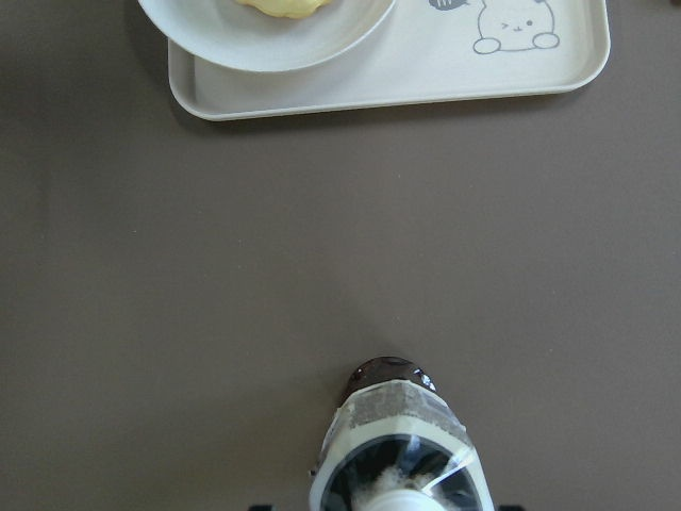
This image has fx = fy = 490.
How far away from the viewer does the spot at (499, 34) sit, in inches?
13.8 in
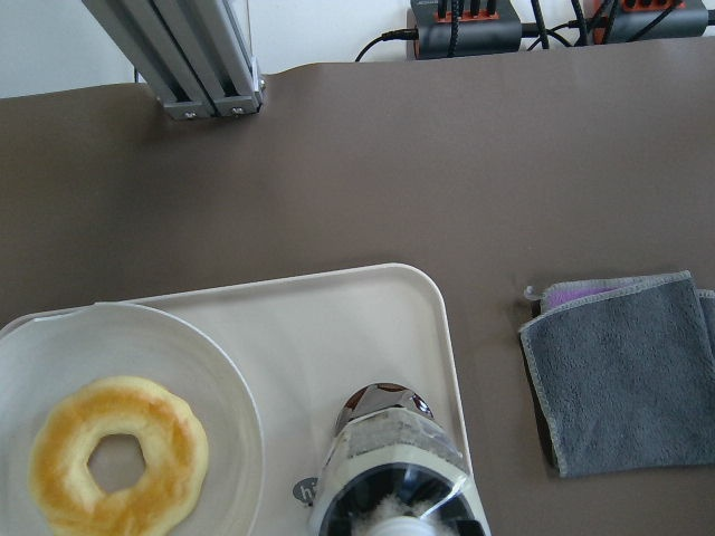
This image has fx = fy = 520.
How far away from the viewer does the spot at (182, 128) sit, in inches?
14.7 in
